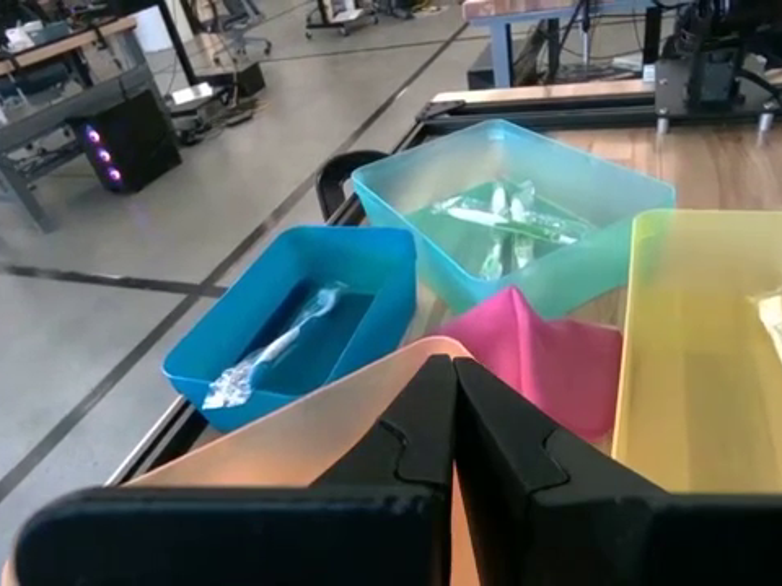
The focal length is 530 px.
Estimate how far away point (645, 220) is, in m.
0.382
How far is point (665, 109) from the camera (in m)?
0.635
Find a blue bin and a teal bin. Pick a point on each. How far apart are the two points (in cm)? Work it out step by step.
Blue bin: at (320, 254), depth ≈ 47.5 cm
Teal bin: at (515, 209), depth ≈ 50.9 cm
Offset across the image ≈ 18.9 cm
Depth offset = 50.9 - 47.5 = 3.4 cm
Straight-line distance = sqrt(offset across the image^2 + depth offset^2) = sqrt(18.9^2 + 3.4^2) = 19.2 cm
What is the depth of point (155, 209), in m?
3.022
